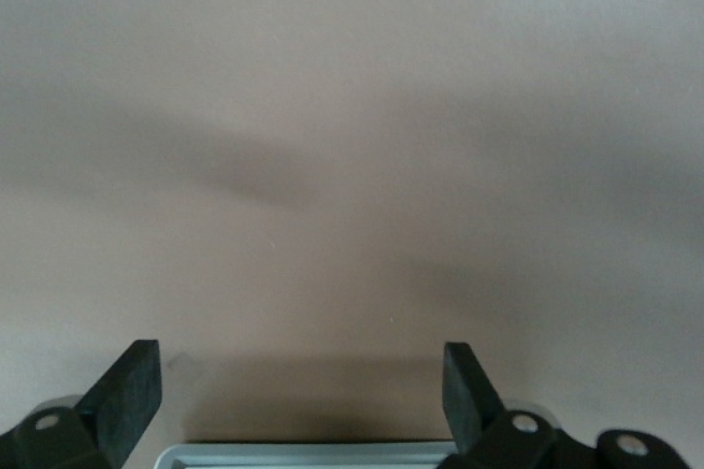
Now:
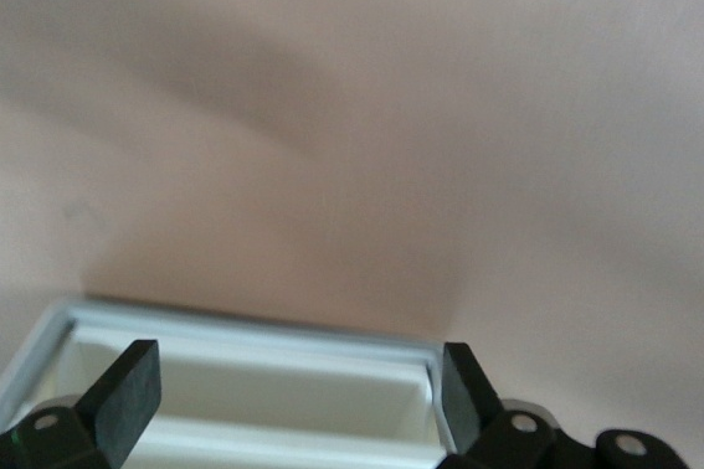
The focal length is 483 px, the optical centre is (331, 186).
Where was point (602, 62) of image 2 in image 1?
[606, 164]
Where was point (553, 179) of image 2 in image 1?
[591, 266]
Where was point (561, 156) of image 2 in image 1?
[594, 246]
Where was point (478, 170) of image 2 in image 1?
[523, 270]
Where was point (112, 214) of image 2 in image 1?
[208, 358]
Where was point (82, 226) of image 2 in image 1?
[183, 373]
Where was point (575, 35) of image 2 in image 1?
[577, 148]
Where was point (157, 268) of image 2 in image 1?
[250, 403]
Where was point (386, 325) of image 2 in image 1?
hidden
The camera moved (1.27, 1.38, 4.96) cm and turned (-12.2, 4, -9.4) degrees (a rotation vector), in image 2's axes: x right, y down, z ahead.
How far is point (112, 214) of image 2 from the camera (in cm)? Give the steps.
Match in image 1: (208, 358)
Lens distortion: small
With the camera's turn undone = (208, 358) rotated by (12.2, -4, 9.4) degrees = (160, 227)
Parallax in x = 160 - 112 = 48 px
Pixels from centre = 160 - 331 = -171 px
Depth = (focal length * move right - pixels from centre * move ahead) / parallax = (483 * 1.27 - (-171) * 4.96) / 48 = (613.41 - (-848.16)) / 48 = 1461.57 / 48 = 30.4 cm
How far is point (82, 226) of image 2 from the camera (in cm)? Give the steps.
Match in image 1: (183, 373)
Lens distortion: small
With the camera's turn undone = (183, 373) rotated by (12.2, -4, 9.4) degrees = (134, 238)
Parallax in x = 134 - 82 = 52 px
Pixels from centre = 134 - 331 = -197 px
Depth = (focal length * move right - pixels from centre * move ahead) / parallax = (483 * 1.27 - (-197) * 4.96) / 52 = (613.41 - (-977.12)) / 52 = 1590.53 / 52 = 30.6 cm
